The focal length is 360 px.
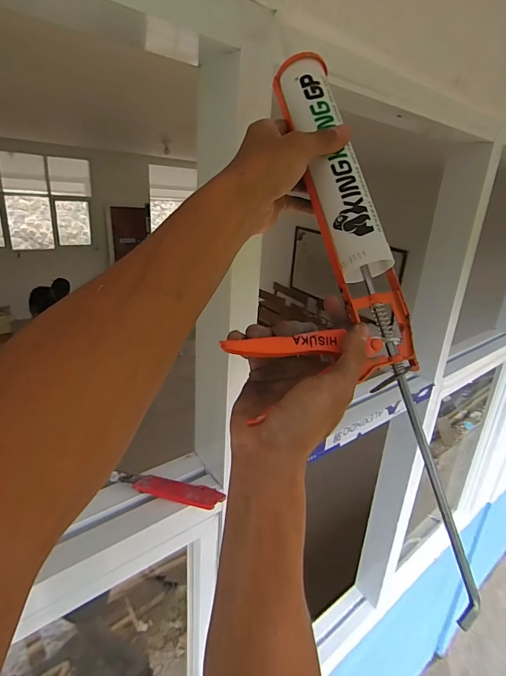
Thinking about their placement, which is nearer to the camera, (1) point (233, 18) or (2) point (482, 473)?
(1) point (233, 18)

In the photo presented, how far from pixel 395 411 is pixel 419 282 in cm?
33.8

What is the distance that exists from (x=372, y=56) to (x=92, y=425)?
54.1cm

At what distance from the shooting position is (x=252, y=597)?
265 millimetres

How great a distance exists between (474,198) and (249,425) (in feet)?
2.52

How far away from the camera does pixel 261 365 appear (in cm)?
30.2

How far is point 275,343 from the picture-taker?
0.27 metres

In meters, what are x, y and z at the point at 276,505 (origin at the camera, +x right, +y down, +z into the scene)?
(0.017, 0.112, 0.253)

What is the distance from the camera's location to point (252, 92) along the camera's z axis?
0.38 m

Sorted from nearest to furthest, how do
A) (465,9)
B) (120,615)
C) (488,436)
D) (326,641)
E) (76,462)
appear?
(76,462) < (465,9) < (326,641) < (488,436) < (120,615)

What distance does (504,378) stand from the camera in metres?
1.32

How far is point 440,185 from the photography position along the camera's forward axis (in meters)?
0.77

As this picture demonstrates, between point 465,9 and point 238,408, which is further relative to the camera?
point 465,9

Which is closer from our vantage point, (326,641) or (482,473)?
(326,641)

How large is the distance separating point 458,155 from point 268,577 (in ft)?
2.77

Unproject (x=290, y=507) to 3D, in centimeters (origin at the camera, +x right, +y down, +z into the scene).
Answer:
(2.7, 11.5, 25.5)

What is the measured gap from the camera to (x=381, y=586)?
1.19 metres

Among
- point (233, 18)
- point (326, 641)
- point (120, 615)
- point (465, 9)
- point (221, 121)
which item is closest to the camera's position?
point (233, 18)

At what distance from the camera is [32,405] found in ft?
0.54

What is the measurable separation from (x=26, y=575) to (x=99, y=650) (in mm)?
1363

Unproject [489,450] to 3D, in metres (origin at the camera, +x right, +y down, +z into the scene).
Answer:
(1.003, 0.472, 1.475)

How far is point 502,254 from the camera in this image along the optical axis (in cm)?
118.1

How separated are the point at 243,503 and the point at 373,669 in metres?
2.39
